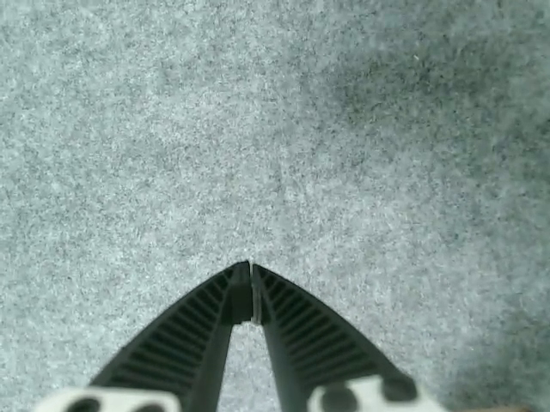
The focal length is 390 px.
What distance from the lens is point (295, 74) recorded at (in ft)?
0.67

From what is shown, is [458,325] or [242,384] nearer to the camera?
[458,325]

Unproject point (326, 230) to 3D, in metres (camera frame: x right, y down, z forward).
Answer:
(0.030, 0.013, 0.219)

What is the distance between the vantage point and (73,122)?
0.23 meters

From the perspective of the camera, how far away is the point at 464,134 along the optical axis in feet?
0.65

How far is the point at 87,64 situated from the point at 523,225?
0.25m

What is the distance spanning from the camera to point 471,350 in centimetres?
21.9

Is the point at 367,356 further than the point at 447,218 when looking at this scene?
No

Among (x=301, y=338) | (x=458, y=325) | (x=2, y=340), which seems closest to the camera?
(x=301, y=338)

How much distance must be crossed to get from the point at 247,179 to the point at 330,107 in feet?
0.20

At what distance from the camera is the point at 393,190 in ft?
0.69

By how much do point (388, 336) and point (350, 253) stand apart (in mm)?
53

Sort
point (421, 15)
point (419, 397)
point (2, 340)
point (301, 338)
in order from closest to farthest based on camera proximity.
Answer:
point (419, 397)
point (301, 338)
point (421, 15)
point (2, 340)

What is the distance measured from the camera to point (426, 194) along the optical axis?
0.680 feet

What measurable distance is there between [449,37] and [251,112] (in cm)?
10.5

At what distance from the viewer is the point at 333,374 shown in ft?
0.27

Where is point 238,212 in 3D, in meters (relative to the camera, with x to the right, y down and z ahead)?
(-0.021, 0.003, 0.225)

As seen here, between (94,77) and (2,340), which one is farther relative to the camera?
(2,340)

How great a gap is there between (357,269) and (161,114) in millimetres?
141

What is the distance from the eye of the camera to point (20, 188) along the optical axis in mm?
244

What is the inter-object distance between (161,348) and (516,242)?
19.2 centimetres

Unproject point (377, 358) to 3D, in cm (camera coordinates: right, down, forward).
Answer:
(2.3, 3.3, 8.5)

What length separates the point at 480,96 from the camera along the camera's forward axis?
0.638ft
